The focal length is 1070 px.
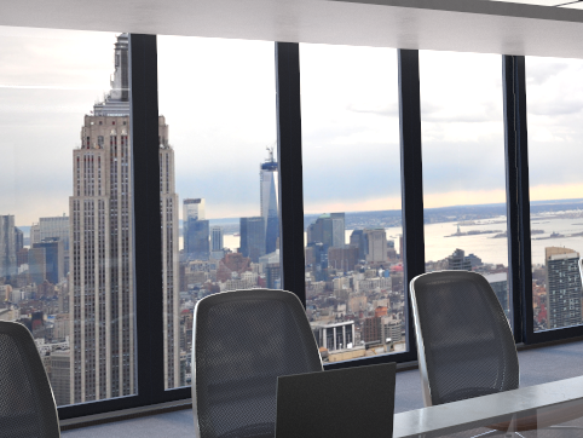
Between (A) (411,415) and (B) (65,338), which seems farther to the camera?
(B) (65,338)

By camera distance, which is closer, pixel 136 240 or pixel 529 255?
pixel 136 240

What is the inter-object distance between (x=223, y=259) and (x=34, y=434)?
4.45 m

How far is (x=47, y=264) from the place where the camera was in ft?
23.5

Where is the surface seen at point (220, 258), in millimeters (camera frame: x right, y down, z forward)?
(-496, 275, 7795)

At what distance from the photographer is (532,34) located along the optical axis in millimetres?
7545

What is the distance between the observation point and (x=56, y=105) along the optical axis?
7.15 meters

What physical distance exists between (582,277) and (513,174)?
14.6 feet

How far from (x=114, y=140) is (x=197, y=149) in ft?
2.02

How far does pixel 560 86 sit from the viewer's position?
947cm

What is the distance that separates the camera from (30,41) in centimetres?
705

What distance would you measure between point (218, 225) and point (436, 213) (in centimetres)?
200

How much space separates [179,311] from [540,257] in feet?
11.3

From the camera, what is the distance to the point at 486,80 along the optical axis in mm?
9082

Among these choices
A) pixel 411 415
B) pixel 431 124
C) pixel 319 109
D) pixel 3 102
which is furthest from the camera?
pixel 431 124

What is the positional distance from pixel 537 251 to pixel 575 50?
1.84 m

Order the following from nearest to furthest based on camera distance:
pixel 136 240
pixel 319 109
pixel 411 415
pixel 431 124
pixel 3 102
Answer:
pixel 411 415 → pixel 3 102 → pixel 136 240 → pixel 319 109 → pixel 431 124

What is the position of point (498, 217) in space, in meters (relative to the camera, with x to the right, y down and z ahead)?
(1.79, -0.01, 9.18)

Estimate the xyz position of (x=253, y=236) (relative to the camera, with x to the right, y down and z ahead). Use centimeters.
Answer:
(-27, 12, 793)

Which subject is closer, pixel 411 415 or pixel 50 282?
pixel 411 415

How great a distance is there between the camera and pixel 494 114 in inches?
360

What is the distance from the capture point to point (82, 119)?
7.24 metres

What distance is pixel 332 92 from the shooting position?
27.1 ft
